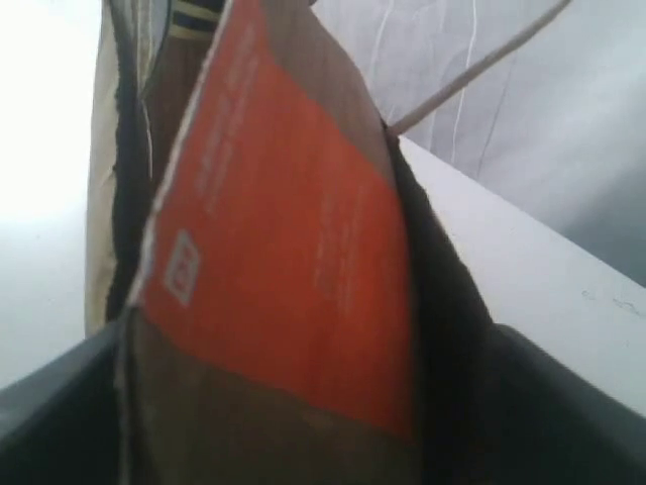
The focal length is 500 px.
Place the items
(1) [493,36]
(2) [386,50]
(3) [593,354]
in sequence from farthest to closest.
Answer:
(2) [386,50], (1) [493,36], (3) [593,354]

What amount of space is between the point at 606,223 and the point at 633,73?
14.9cm

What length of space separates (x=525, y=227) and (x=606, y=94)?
0.470 feet

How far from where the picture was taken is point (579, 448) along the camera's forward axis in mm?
80

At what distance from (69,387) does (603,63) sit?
488 millimetres

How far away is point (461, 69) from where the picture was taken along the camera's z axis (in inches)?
22.27

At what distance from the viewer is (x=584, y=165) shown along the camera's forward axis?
493mm

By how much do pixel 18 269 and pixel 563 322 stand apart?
43.5 centimetres

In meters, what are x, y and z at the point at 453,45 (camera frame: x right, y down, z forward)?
(0.147, -0.195, 0.559)

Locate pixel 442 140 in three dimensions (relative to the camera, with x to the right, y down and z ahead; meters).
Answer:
(0.156, -0.103, 0.645)

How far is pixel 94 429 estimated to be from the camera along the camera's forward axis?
0.294 ft

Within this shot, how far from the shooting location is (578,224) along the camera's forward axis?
52.4 centimetres

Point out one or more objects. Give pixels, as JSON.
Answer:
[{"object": "pouch", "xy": [292, 253]}]

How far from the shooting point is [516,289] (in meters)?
0.39

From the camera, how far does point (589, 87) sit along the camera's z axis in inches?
18.04

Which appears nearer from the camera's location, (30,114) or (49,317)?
(49,317)

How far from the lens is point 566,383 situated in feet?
0.30

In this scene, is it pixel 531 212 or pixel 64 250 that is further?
pixel 531 212
